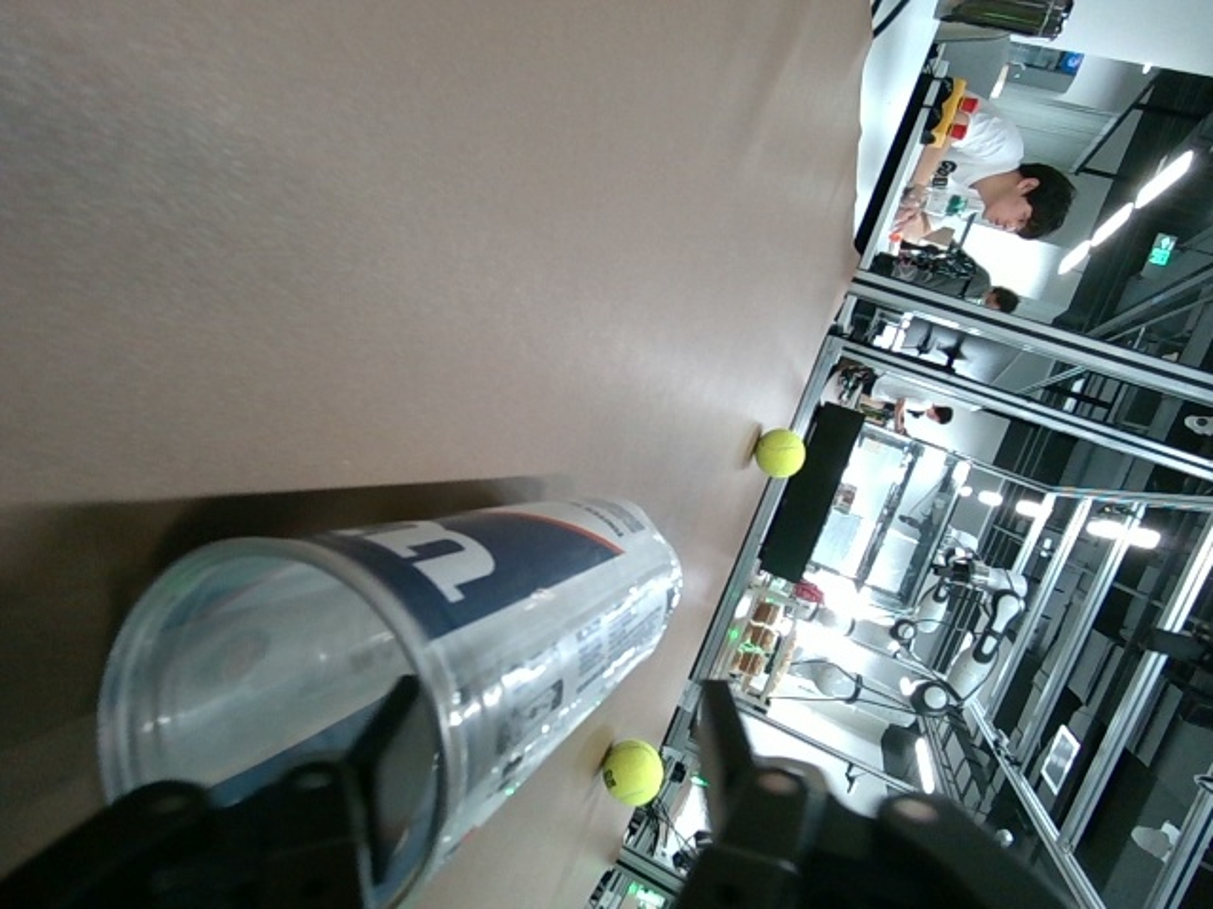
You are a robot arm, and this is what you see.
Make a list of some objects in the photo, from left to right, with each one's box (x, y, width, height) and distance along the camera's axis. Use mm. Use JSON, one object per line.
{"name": "clear plastic tennis ball can", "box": [99, 500, 583, 403], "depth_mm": 163}
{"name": "yellow tennis ball", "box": [601, 739, 62, 68], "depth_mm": 790}
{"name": "yellow tennis ball", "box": [754, 428, 52, 51], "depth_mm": 1013}

